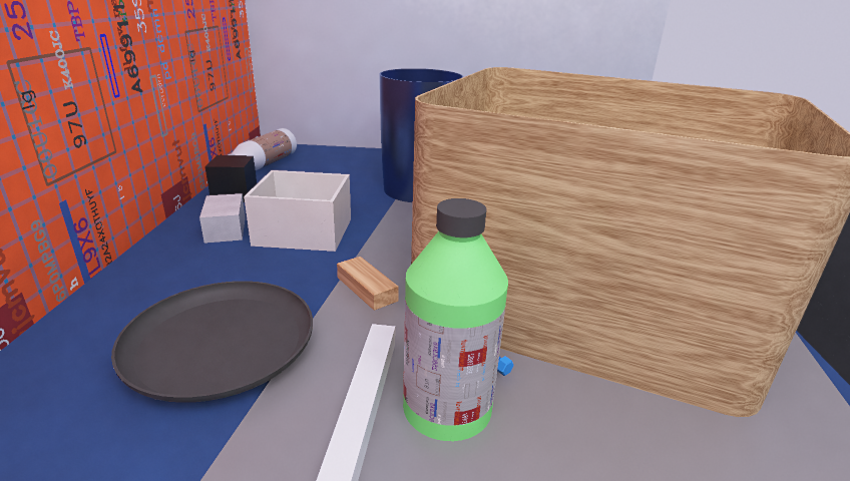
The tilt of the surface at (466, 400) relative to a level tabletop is 90 deg.
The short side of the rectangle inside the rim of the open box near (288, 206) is 3.3 inches.
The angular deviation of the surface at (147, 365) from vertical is 90 deg.
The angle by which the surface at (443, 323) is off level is 89 deg.
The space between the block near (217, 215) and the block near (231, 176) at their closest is 2.0 inches.
